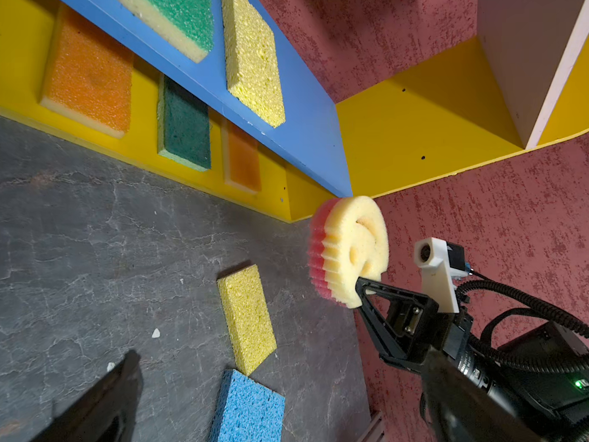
1. distance from camera to the spot at (277,356), in centimeters? Answer in JSON.
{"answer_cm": 45.9}
2. Which is the far one, the spot at (142,263) or the spot at (12,399)? Answer in JSON.
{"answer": "spot at (142,263)"}
3. depth of the spot at (120,160)
(in centimeters) Answer in JSON.
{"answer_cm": 29.5}
